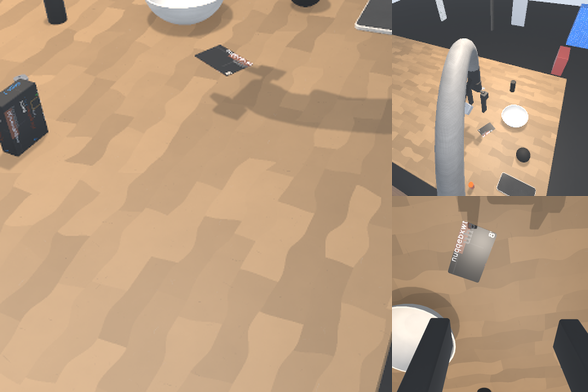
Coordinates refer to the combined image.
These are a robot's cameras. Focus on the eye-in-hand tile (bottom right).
how far is it the card at (471, 251) to the point at (449, 257)
In centimeters, please.
Answer:
3.7 centimeters
Please tell me whether the point at (520, 200) or the bowl at (399, 333) is farther from the camera.
Answer:
the bowl at (399, 333)
depth of the card at (471, 251)
In centimeters, please.
Answer:
28.6 centimeters
